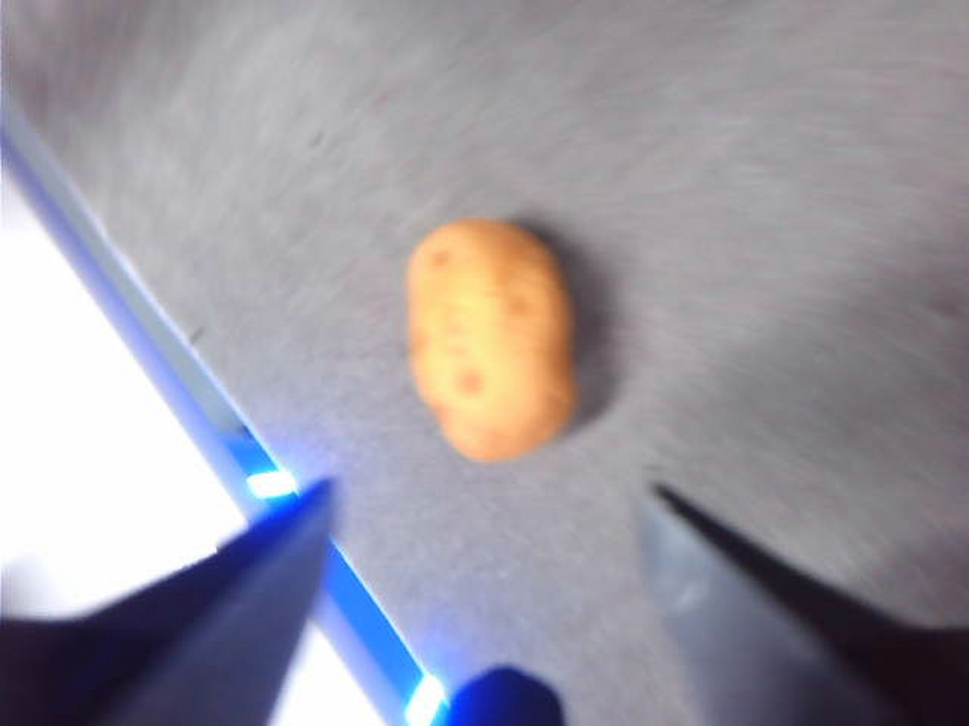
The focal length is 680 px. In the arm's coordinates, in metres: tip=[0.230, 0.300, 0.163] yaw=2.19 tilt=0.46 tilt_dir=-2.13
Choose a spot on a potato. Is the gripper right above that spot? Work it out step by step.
Potato: at (486, 286)
Going straight down, the gripper lands at: (561, 442)
Offset right in the picture ~ -0.023 m
Offset up in the picture ~ 0.058 m
Picture right, in the arm's axes = (cos(yaw), sin(yaw)) = (cos(2.19), sin(2.19)) = (-0.580, 0.814)
Picture up, in the arm's axes = (-sin(yaw), cos(yaw)) = (-0.814, -0.580)
Move = offset right * picture right + offset up * picture up = -0.023 * (-0.580, 0.814) + 0.058 * (-0.814, -0.580) = (-0.034, -0.052) m
Goal = tip + move = (0.230, 0.300) + (-0.034, -0.052) = (0.196, 0.248) m
Distance to move = sqrt((-0.034)**2 + (-0.052)**2) = 0.062 m
Lined up (within 0.02 m)? 0.062 >= 0.02, so no
